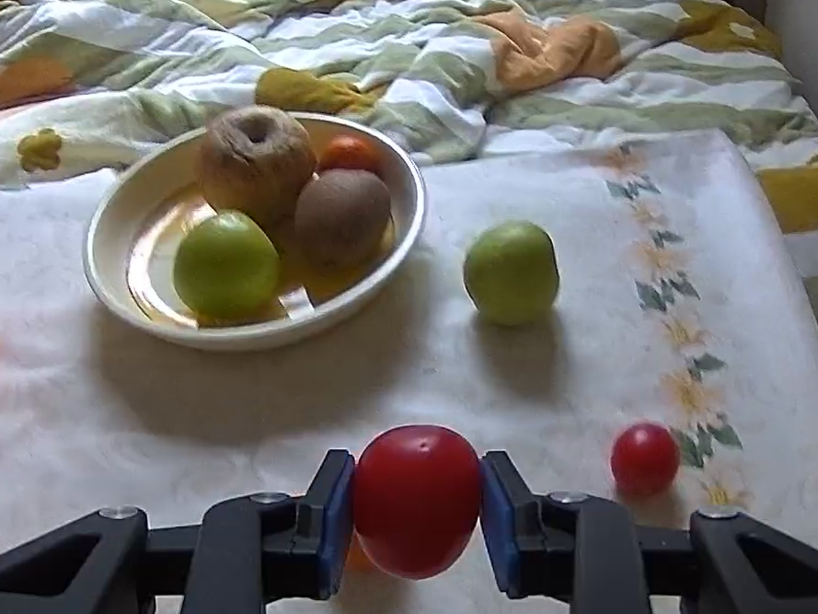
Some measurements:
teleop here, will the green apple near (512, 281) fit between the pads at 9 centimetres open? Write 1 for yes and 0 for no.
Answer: 1
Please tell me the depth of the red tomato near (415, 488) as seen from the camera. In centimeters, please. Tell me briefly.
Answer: Estimated at 12.3 centimetres.
